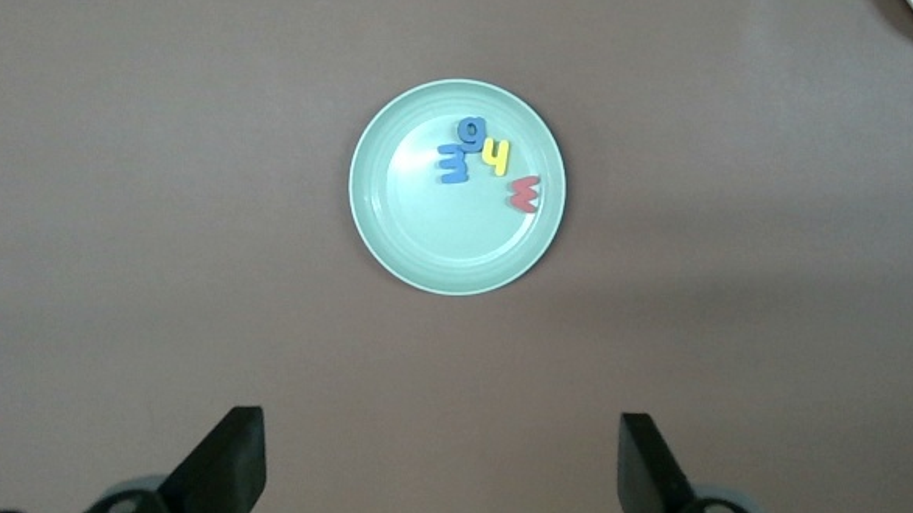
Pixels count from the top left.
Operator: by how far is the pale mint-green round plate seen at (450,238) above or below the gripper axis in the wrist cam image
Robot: 0.3 cm up
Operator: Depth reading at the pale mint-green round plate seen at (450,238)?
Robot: 57.9 cm
